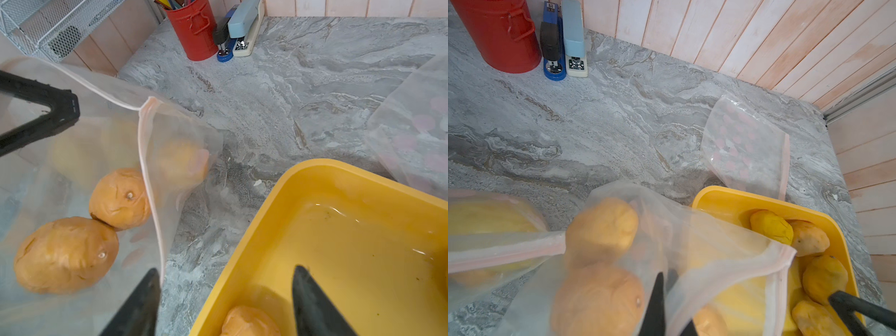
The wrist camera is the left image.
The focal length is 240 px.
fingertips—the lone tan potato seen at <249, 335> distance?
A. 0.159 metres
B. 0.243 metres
A.
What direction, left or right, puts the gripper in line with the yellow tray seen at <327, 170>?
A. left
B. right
B.
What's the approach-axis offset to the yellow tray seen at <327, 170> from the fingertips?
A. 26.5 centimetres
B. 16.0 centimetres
B.
